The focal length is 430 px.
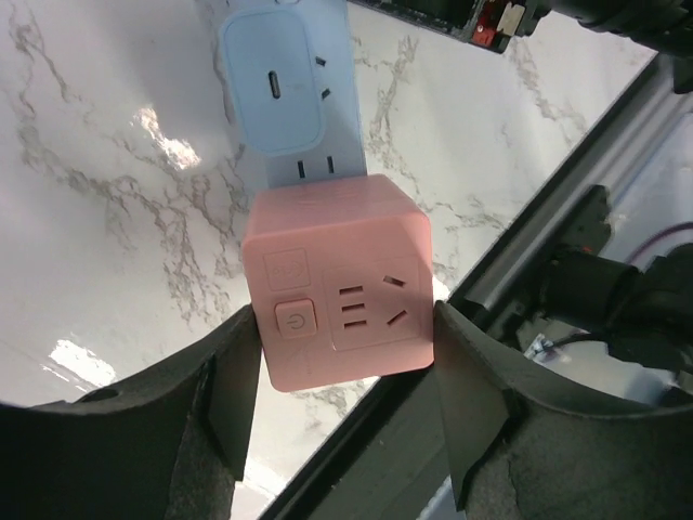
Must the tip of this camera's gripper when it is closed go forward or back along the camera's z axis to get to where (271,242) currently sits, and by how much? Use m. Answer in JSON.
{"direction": "back", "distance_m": 0.026}

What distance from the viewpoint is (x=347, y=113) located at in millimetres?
160

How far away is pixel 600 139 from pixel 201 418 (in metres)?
0.433

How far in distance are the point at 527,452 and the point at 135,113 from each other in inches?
6.91

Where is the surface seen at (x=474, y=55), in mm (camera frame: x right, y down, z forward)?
(77, -129, 265)

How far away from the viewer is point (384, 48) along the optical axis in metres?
0.225

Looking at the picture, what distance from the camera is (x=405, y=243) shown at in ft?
0.422

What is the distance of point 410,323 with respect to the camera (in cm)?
13.7

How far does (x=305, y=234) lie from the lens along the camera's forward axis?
4.89 inches

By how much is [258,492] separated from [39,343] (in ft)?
0.506

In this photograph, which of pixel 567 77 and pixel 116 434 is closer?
pixel 116 434

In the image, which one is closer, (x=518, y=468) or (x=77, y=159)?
(x=518, y=468)

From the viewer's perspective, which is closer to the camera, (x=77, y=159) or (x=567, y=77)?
(x=77, y=159)

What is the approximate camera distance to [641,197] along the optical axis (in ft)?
1.500

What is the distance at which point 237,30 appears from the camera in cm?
12.7

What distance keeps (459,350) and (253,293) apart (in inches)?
2.40

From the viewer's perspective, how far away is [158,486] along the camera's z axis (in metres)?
0.068

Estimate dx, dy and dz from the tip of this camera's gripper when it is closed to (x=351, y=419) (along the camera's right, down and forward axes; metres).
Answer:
(0.001, 0.091, 0.145)

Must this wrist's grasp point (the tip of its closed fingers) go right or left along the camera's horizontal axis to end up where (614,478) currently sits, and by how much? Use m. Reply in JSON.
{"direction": "right", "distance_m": 0.034}

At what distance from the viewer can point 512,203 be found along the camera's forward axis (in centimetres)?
32.9

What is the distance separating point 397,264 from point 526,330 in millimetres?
285

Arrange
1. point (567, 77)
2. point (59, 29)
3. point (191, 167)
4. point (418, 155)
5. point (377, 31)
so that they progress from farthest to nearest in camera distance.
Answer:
point (567, 77), point (418, 155), point (377, 31), point (191, 167), point (59, 29)

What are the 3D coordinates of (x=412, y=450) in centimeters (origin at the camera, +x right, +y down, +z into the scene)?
(4.6, 14.7, 33.0)

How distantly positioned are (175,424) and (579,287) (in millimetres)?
335

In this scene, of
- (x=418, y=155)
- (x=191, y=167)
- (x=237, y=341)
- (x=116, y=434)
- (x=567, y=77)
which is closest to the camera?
(x=116, y=434)

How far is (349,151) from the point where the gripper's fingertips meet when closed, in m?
0.065

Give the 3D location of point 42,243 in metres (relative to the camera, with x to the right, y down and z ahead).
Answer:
(-0.118, -0.007, 0.160)
